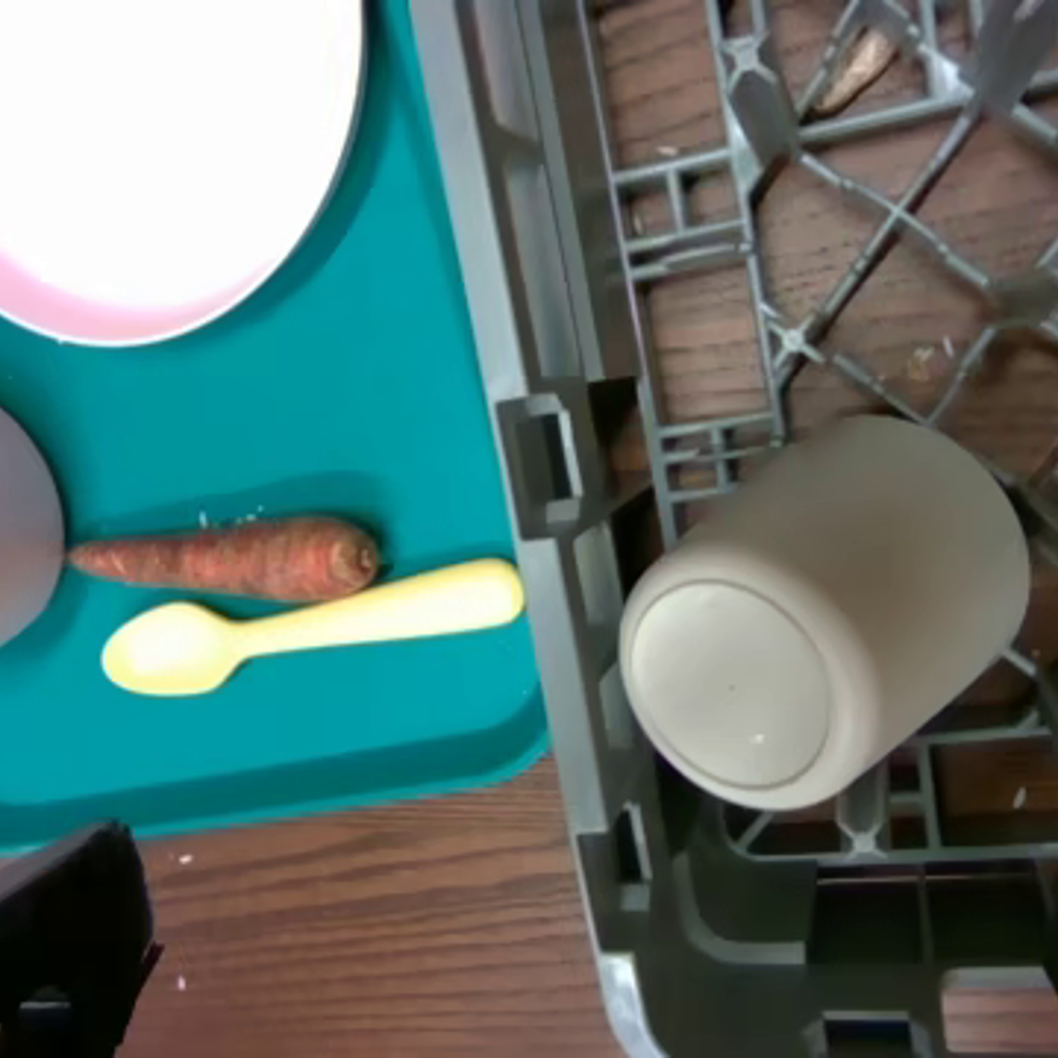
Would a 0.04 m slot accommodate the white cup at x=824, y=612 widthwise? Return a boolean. False
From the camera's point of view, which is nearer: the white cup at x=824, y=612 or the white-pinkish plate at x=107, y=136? The white cup.
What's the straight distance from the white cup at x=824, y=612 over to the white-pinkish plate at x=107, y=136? About 28.5 cm.
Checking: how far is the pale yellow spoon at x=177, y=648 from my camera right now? About 33.1 cm.
